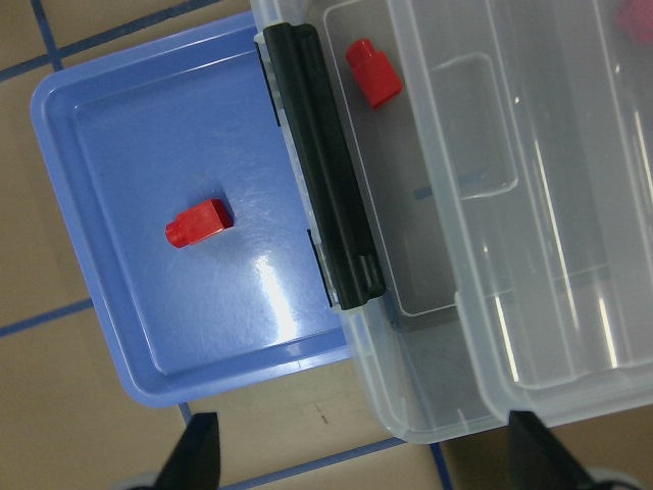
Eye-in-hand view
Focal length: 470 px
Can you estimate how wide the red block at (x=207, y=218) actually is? 0.031 meters
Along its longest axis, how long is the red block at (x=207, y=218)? 0.062 meters
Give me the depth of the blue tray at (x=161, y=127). 0.464 meters
